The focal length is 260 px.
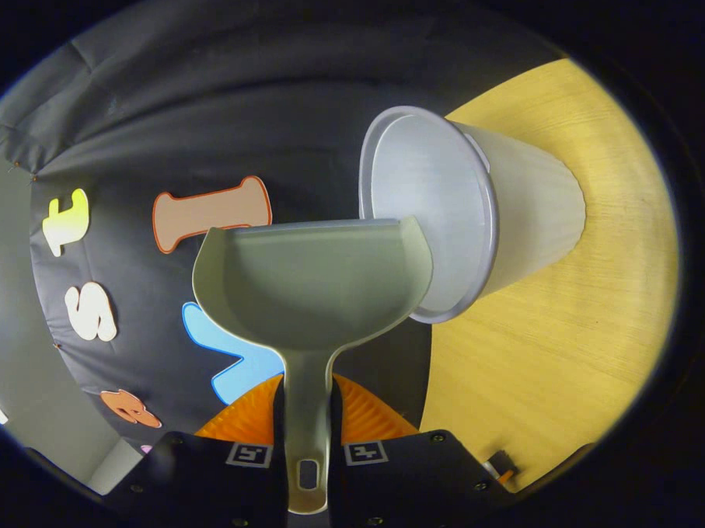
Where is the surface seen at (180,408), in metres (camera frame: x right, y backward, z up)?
(-0.427, -0.448, -0.428)

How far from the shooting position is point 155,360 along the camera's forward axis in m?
0.440

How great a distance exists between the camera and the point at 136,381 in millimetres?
417

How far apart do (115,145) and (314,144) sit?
588 millimetres

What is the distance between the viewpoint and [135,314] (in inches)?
16.96

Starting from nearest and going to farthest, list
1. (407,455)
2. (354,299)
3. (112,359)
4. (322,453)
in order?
1. (407,455)
2. (322,453)
3. (354,299)
4. (112,359)

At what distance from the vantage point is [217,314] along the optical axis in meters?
0.138

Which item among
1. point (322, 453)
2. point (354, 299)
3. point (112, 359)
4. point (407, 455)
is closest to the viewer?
point (407, 455)

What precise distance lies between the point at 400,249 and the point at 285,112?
549 millimetres

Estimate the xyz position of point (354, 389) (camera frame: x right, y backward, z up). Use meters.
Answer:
(0.004, -0.119, -0.073)

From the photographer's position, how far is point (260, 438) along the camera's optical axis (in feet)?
0.231

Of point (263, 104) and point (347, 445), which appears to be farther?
point (263, 104)

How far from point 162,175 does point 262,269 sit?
54.0cm

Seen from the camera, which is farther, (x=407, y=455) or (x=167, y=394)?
(x=167, y=394)

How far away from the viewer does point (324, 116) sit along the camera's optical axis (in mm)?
528

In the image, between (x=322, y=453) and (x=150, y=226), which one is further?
(x=150, y=226)

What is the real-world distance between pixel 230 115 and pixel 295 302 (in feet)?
1.999

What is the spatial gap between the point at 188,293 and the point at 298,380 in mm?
484

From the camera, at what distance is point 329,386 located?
0.385 feet

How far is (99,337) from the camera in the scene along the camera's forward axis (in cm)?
38.7

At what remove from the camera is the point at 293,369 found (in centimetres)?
12.2

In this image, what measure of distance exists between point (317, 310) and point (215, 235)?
0.335 ft

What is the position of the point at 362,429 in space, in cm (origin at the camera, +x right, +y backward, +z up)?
(0.8, -8.4, -7.5)
